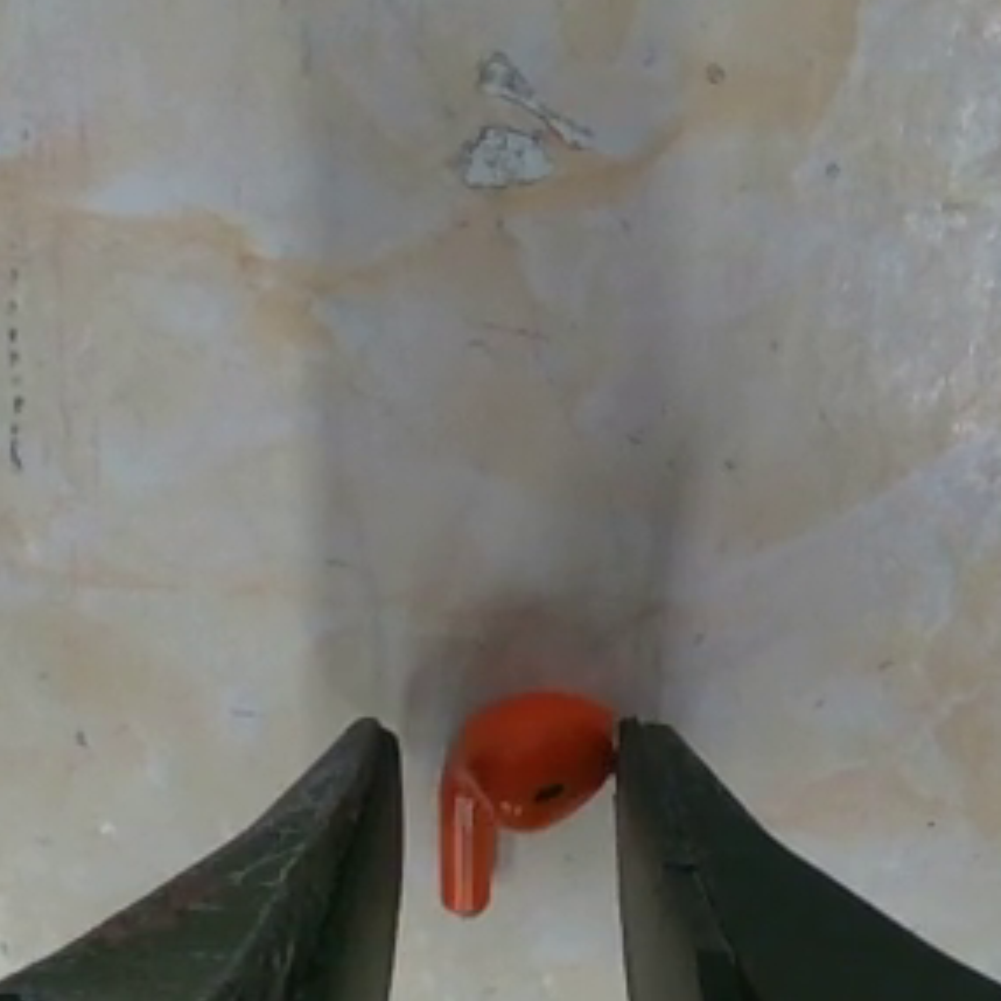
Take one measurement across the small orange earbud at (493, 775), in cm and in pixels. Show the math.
True size ≈ 1.3 cm
Edges: (455, 739), (544, 823)
Apparent size = √((544 − 455)² + (823 − 739)²) = 122 px
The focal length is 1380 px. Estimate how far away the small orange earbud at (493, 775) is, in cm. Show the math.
Distance from the camera = focal length × true size / apparent size = 1380 × 1.3 / 122 = 14.7 cm
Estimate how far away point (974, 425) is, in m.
0.14
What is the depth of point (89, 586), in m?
0.15
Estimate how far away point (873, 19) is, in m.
0.12
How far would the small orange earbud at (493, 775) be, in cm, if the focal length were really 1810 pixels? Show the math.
Distance from the camera = focal length × true size / apparent size = 1810 × 1.3 / 122 = 19.3 cm
